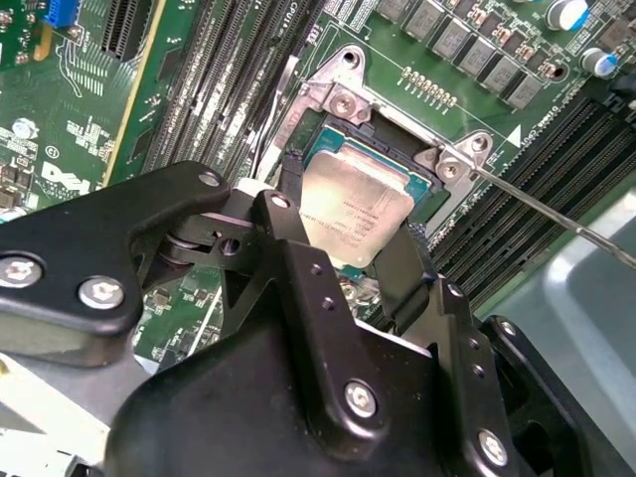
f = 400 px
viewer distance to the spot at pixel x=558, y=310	16.0 cm
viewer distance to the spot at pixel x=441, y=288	11.7 cm
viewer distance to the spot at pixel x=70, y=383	5.7 cm
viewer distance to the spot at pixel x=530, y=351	10.8 cm
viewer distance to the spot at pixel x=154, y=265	9.7 cm
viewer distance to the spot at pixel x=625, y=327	13.6 cm
